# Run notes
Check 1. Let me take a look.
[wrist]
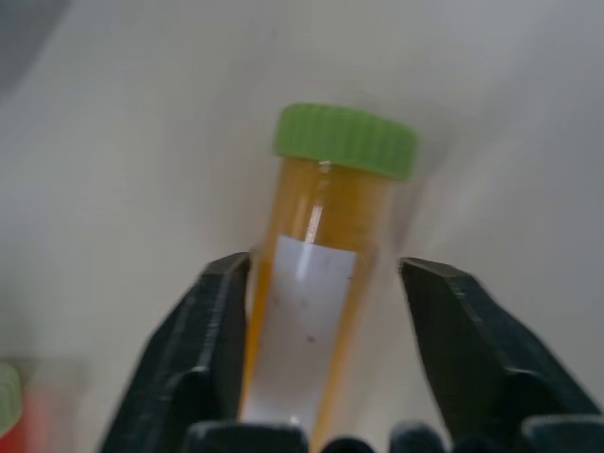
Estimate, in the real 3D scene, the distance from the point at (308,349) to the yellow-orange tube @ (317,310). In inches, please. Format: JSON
{"answer_in": 0.4}
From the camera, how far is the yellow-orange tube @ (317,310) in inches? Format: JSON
{"answer_in": 3.6}
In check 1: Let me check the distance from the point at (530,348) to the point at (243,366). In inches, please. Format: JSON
{"answer_in": 2.4}
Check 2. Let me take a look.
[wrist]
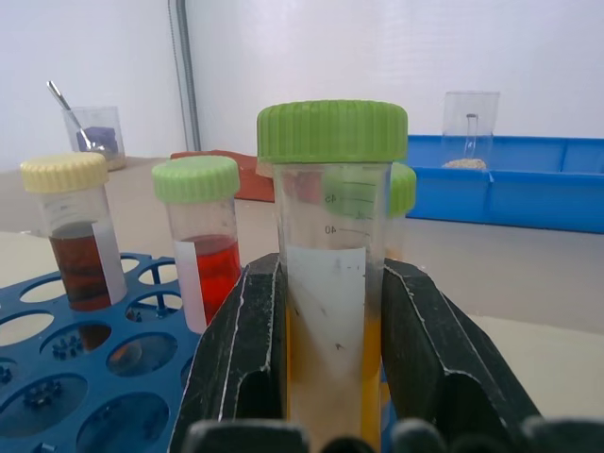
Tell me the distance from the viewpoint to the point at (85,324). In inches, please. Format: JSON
{"answer_in": 6.9}
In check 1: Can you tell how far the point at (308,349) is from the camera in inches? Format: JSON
{"answer_in": 3.7}
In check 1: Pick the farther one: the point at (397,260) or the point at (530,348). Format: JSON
{"answer": "point at (397,260)"}
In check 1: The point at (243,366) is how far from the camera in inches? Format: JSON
{"answer_in": 3.5}
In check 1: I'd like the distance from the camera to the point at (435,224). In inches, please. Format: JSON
{"answer_in": 4.2}
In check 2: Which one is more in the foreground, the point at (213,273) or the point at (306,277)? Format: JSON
{"answer": "point at (306,277)"}
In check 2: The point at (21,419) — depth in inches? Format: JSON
{"answer_in": 5.1}
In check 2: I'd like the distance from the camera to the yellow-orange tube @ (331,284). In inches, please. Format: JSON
{"answer_in": 3.0}
